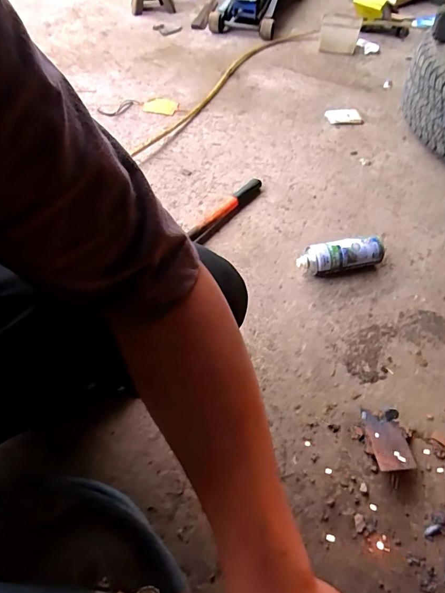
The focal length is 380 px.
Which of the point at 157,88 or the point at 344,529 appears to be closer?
the point at 344,529

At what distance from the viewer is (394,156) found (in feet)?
3.27

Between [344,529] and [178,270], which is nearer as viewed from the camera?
[178,270]

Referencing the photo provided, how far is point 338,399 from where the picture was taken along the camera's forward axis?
2.239 ft

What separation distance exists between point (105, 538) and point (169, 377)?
17.24 inches

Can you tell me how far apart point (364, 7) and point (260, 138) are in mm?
821

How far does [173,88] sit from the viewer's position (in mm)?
1219

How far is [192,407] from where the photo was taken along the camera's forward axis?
10.66 inches

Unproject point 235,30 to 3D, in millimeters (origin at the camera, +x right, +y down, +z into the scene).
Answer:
(49, -1046, 1371)

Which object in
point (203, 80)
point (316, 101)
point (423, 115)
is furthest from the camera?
point (203, 80)

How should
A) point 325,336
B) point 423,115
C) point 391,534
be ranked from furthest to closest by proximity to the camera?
point 423,115
point 325,336
point 391,534

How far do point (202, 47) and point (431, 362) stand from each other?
4.500ft

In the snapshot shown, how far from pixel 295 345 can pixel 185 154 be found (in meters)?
0.61

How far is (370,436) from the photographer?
0.62 meters

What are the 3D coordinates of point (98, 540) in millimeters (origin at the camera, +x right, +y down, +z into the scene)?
(-173, 338, 585)

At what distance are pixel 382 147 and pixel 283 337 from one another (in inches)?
26.04

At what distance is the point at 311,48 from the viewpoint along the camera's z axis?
4.454 feet

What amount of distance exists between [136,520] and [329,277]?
55.3 centimetres

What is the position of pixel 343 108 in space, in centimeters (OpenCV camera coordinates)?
(38.7, -60.0, 112.1)

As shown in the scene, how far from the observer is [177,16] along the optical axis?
1489mm

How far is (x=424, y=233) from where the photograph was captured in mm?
863

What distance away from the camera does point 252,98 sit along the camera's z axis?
1.19 metres

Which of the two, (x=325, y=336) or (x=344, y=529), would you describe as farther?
(x=325, y=336)
